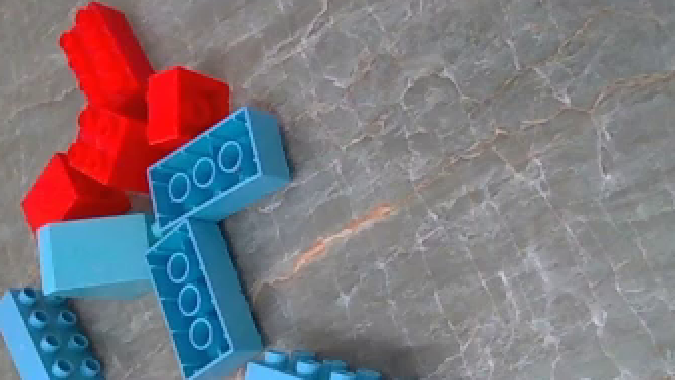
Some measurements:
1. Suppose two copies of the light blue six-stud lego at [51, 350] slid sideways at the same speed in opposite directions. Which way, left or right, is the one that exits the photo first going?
left
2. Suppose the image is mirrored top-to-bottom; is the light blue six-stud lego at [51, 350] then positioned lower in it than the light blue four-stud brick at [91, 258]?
no
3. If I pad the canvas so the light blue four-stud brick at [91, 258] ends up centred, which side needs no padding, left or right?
right
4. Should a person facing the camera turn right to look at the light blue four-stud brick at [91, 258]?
yes
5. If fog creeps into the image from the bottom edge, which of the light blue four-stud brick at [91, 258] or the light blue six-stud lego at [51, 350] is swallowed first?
the light blue six-stud lego
